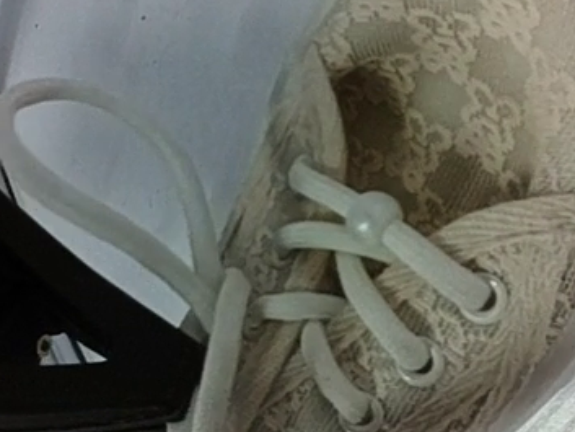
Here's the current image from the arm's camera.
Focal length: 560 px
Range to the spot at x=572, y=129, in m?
It's 0.075 m away.
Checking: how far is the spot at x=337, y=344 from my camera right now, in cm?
The depth is 9.9 cm.
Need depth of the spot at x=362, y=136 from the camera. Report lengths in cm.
12.2 cm from the camera.
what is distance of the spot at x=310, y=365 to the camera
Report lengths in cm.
I'd estimate 10.1 cm.
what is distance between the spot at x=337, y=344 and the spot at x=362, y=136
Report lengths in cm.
Straight line: 4.7 cm.
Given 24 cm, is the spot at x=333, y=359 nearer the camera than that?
yes
